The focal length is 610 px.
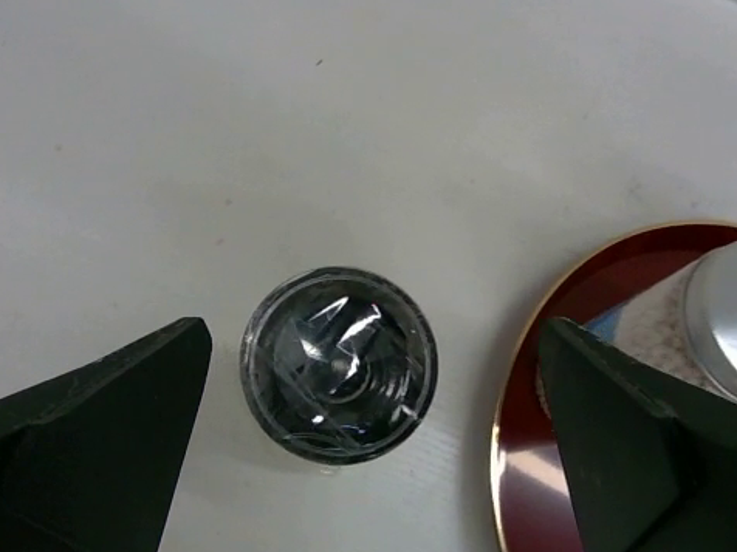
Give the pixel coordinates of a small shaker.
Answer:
[341, 367]

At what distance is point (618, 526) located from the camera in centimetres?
9.6

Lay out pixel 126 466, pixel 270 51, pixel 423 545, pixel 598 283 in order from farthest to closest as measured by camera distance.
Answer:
pixel 270 51
pixel 598 283
pixel 423 545
pixel 126 466

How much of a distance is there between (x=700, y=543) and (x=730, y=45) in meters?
0.487

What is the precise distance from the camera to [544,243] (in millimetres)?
363

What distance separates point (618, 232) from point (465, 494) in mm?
187

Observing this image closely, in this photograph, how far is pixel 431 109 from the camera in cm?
38.3

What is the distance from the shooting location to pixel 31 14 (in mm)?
367

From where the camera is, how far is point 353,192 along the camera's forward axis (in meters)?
0.356

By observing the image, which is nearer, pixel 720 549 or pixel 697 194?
pixel 720 549

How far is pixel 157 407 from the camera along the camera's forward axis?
4.79 inches

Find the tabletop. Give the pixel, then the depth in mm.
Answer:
(294, 70), 378 mm

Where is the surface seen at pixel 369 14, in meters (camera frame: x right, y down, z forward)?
(0.001, -0.176, 0.401)

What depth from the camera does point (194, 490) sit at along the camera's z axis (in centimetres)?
29.3

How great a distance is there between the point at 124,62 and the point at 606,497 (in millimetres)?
363

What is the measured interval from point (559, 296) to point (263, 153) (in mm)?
190

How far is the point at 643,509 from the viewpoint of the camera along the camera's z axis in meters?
0.086

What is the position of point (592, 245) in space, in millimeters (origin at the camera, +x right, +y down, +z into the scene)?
(138, -19, 367)

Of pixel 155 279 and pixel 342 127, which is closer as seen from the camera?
pixel 155 279
